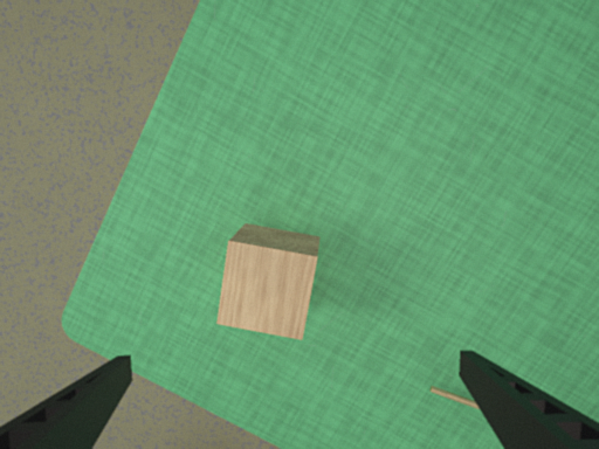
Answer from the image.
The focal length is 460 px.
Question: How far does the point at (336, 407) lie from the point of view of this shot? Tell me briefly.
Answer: 31.1 cm from the camera.

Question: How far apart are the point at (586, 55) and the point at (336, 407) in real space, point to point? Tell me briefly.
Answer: They're about 26.4 cm apart.

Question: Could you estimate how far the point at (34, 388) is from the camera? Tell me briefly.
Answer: Roughly 32.8 cm.

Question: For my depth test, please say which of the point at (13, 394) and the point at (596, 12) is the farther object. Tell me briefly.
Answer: The point at (13, 394), I'd say.

